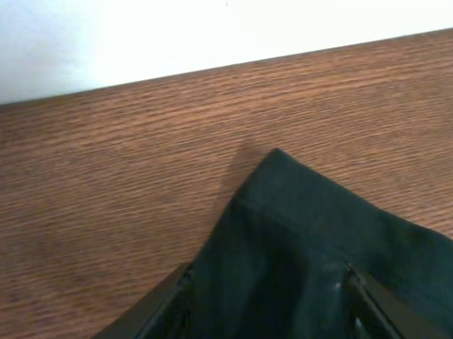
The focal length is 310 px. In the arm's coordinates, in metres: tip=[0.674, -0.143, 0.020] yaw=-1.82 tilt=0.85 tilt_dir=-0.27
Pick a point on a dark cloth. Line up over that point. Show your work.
Dark cloth: pixel (299, 227)
Going straight down, the gripper lands at: (267, 281)
Gap right in the picture ≈ 0.012 m
Gap up in the picture ≈ 0.021 m
Picture right, in the arm's axes = (cos(yaw), sin(yaw)) = (cos(-1.82), sin(-1.82)) = (-0.247, -0.969)
Picture up, in the arm's axes = (-sin(yaw), cos(yaw)) = (0.969, -0.247)
Move = gap right * picture right + gap up * picture up = 0.012 * (-0.247, -0.969) + 0.021 * (0.969, -0.247) = (0.017, -0.017) m
Target = tip + move = (0.674, -0.143) + (0.017, -0.017) = (0.691, -0.160) m
Length of the move = sqrt(0.017^2 + (-0.017)^2) = 0.024 m
Already lined up (within 0.02 m)? 0.024 >= 0.02, so no
